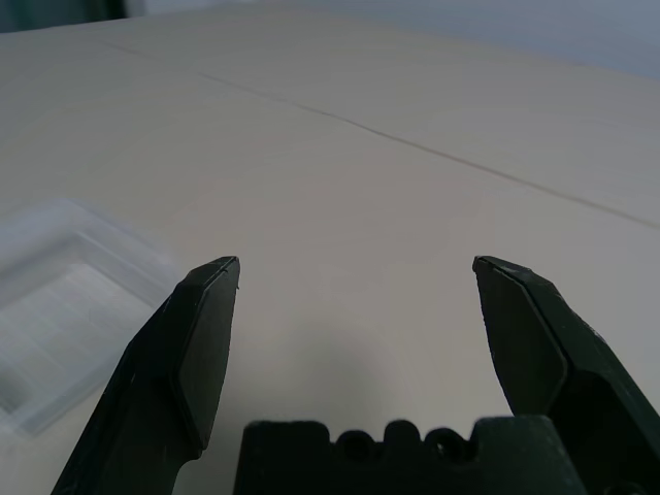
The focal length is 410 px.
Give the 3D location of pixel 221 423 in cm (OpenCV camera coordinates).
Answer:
(-5.0, 8.6, 19.6)

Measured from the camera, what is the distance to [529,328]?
9.1 centimetres

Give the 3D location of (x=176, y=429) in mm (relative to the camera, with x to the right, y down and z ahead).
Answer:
(-30, 37, 82)

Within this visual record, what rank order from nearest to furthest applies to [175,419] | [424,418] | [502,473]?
[502,473] → [175,419] → [424,418]

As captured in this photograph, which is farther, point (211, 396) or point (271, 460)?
point (211, 396)

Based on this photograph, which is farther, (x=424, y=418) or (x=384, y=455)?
(x=424, y=418)

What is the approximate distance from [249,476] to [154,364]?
3.1 centimetres

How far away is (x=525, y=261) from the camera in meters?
0.303

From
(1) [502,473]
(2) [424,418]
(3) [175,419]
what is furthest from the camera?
(2) [424,418]

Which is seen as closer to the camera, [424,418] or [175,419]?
[175,419]

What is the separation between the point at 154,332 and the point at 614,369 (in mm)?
89

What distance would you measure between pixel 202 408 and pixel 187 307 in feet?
0.072

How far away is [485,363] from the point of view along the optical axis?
0.758 ft

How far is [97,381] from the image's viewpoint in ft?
0.675

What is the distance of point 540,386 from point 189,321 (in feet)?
0.248

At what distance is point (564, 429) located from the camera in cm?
8.0

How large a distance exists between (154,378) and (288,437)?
29 millimetres

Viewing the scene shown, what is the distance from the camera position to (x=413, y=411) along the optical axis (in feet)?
0.675

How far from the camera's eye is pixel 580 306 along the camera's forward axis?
0.271m

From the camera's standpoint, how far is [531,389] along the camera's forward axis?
0.088m

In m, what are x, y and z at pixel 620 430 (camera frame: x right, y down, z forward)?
(0.050, 0.031, 0.067)

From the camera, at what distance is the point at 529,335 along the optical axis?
3.57 inches
